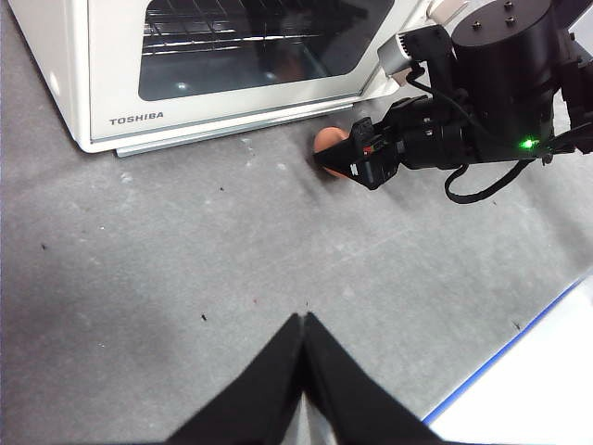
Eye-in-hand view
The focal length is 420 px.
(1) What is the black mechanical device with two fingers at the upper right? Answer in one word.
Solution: Gripper
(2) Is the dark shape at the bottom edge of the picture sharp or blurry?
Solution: The dark shape at the bottom edge is blurry.
(3) Could you check if the oven @ <103, 83> is closer to the camera than 500 mm? Reply YES or NO.
Solution: YES
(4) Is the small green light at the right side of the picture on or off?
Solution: The small green light is on.
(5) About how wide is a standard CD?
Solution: About 12 centimetres
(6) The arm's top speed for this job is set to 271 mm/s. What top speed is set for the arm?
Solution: The arm's top speed is set to 271 mm/s.
